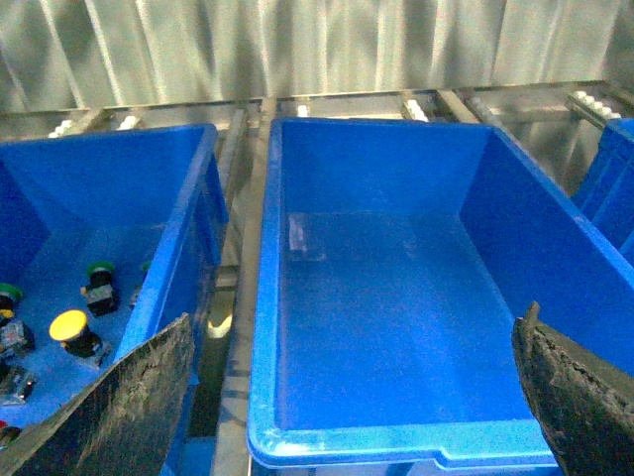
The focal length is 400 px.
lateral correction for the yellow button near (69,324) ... Left by 281 millimeters.
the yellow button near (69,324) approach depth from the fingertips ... 251 millimeters.
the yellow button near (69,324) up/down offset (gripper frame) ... Down by 224 millimeters.
